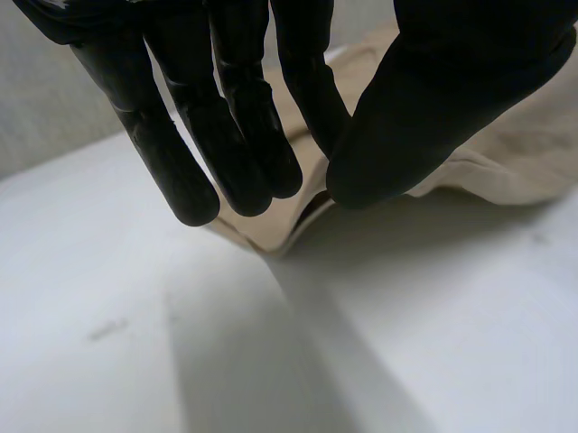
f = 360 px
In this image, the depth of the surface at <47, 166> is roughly 652 millimetres.
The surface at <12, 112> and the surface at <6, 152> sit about 78 millimetres from each other.
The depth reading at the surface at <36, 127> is 652 millimetres.
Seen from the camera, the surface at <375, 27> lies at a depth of 822 millimetres.
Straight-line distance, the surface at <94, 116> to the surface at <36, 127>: 100 millimetres.
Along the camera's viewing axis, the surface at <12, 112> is 629 millimetres out.
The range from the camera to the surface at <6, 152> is 652 millimetres.
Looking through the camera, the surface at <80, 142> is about 690 millimetres away.
